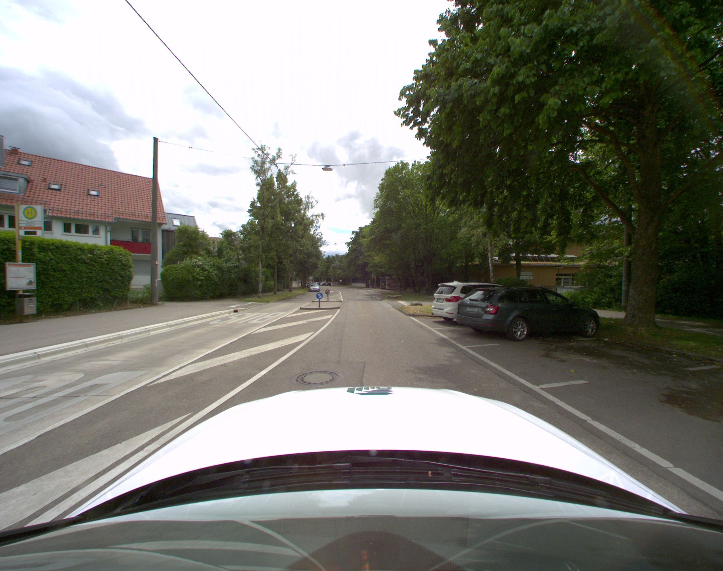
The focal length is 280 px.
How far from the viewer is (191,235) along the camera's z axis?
2208 cm

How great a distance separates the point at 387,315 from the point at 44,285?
13.5 meters

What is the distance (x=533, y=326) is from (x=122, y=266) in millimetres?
17897

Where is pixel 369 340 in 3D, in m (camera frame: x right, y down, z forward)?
(0.22, 1.44, 7.37)

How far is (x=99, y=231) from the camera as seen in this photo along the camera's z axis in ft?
71.4

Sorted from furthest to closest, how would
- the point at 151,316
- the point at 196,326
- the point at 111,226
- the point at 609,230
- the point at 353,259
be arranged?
1. the point at 353,259
2. the point at 111,226
3. the point at 609,230
4. the point at 151,316
5. the point at 196,326

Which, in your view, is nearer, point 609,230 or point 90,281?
point 90,281

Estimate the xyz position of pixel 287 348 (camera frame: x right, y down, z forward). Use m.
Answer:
(-1.76, 1.48, 6.62)

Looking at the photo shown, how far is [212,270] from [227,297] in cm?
459

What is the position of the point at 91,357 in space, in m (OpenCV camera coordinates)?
(-5.75, 1.52, 5.99)

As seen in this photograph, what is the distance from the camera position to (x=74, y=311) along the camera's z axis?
11.8m

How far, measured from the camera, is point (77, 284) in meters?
11.7

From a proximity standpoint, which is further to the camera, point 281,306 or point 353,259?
point 353,259

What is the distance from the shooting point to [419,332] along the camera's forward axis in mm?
8434

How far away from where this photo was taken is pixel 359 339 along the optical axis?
24.6 ft

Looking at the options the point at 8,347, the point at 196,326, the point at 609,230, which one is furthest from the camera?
the point at 609,230

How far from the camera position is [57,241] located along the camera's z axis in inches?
429

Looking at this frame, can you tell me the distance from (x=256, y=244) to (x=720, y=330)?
966 inches

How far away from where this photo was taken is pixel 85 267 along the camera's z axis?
1201 cm

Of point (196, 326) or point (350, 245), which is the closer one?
point (196, 326)

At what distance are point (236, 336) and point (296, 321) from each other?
10.4ft

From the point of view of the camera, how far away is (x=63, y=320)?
10.1 meters

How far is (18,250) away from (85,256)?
245 centimetres
